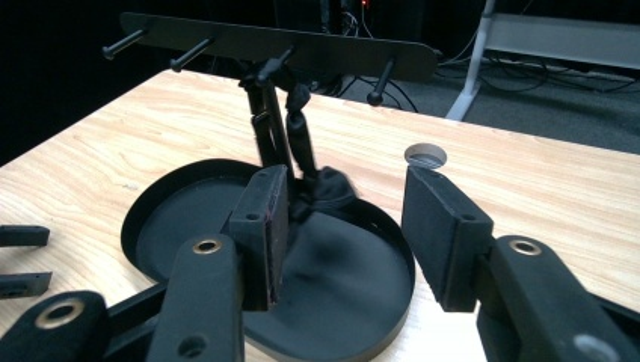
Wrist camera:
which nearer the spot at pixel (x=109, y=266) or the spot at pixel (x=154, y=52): spot at pixel (x=109, y=266)
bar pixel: (x=287, y=41)
